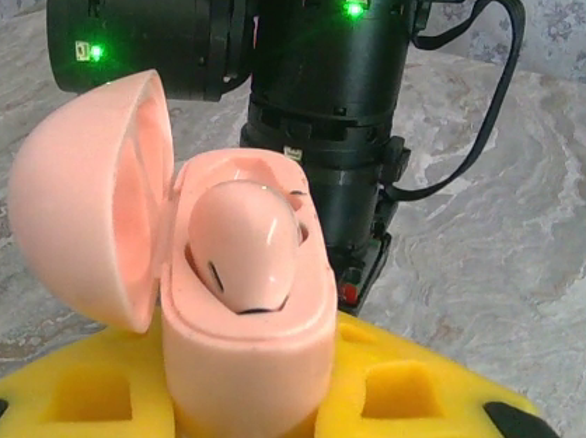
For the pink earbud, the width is 1.2 centimeters.
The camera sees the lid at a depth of 6.1 centimeters.
